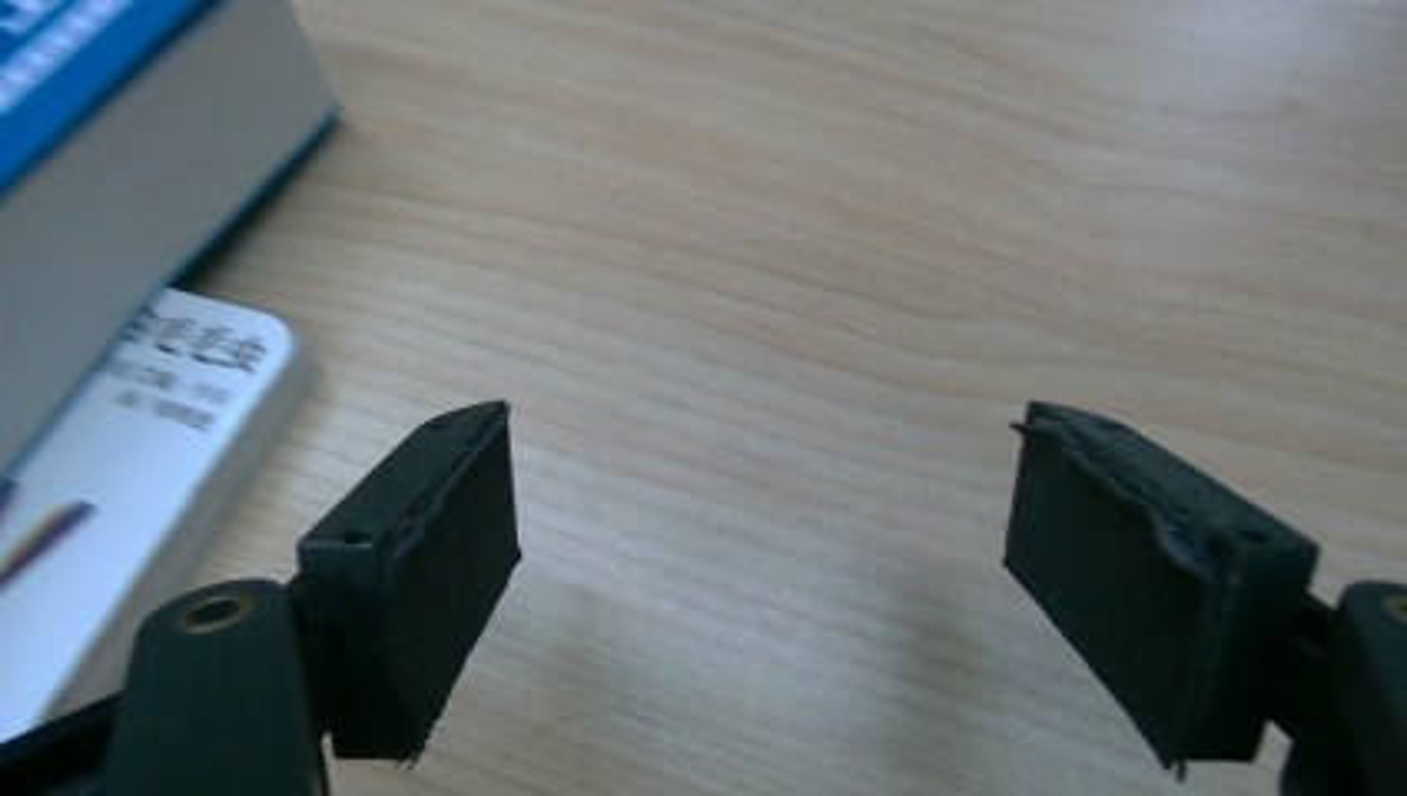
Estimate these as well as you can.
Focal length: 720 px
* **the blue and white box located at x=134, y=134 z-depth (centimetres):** 13.1
